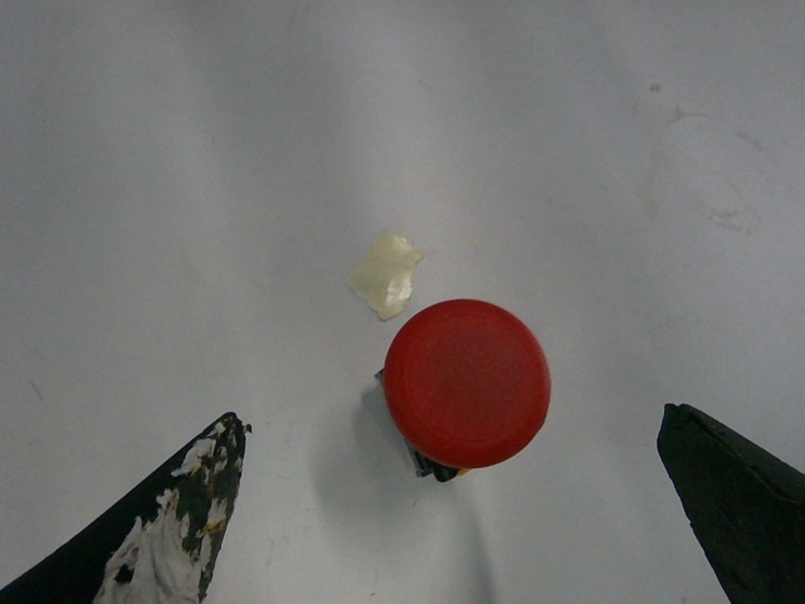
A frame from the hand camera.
lateral correction for the pale yellowish scrap - left
the button from gripper fingertips - 1.2cm
gripper advance needed to reach the pale yellowish scrap - 9.9cm
